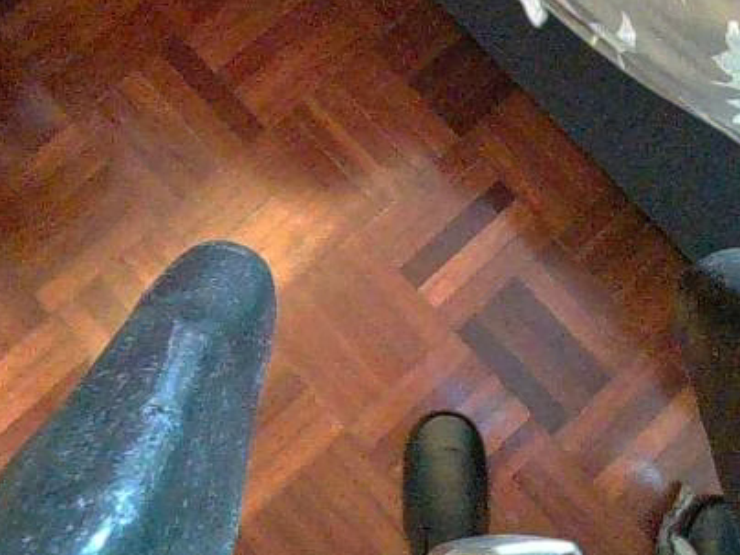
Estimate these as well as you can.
Estimate the distance from the camera to the wooden floor at (163, 138). Roughly is fine.
~27 inches
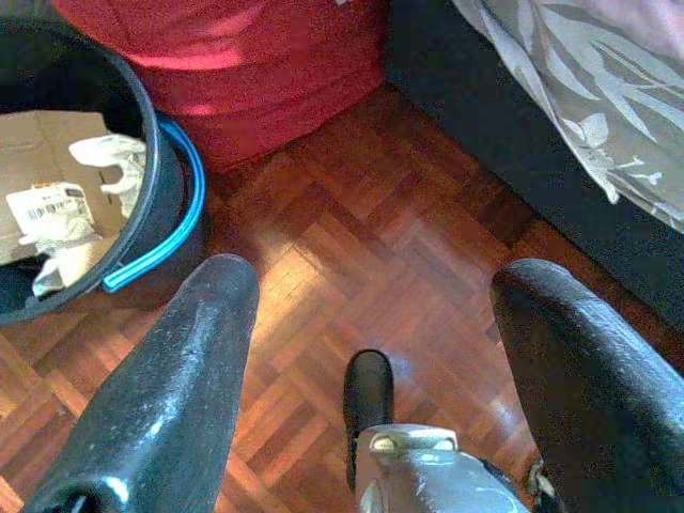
Estimate the distance from the camera to the spot at pixel (229, 98). Roughly is fine.
~20 inches
